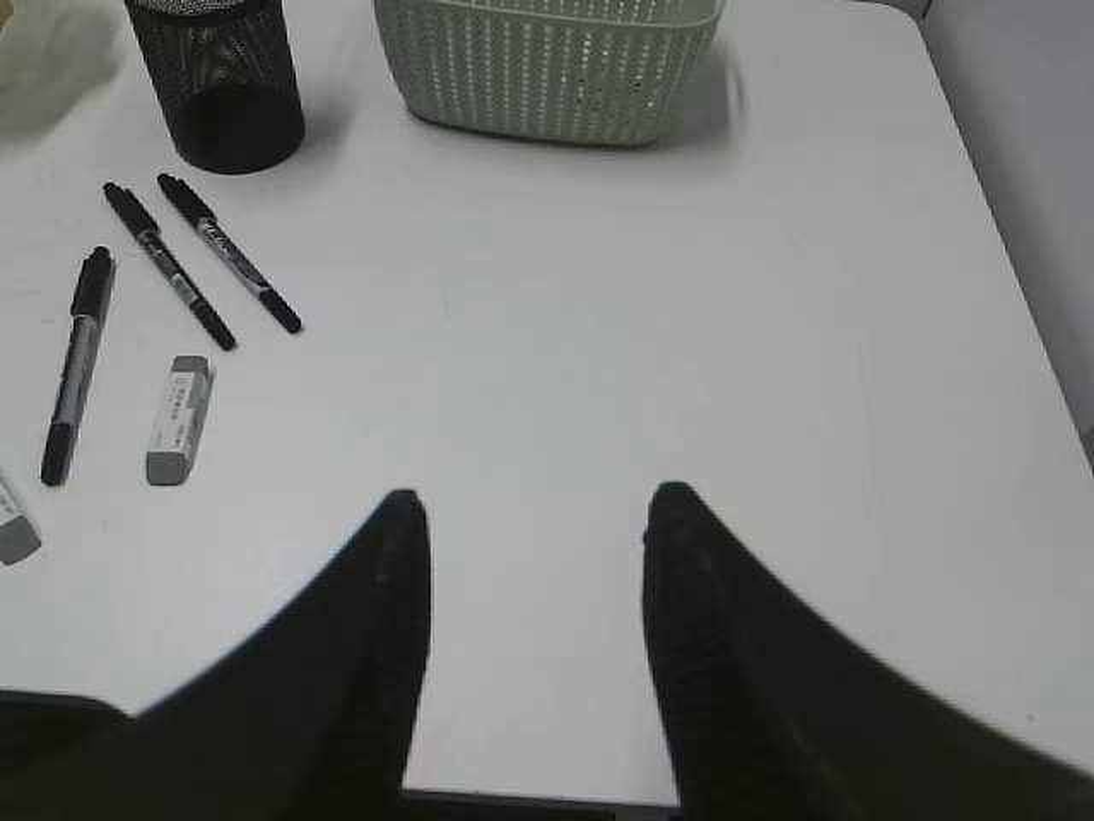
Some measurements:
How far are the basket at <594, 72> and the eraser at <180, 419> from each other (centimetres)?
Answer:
about 27.9 centimetres
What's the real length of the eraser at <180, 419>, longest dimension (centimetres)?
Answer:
about 6.2 centimetres
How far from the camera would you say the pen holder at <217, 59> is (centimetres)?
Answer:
about 42.9 centimetres
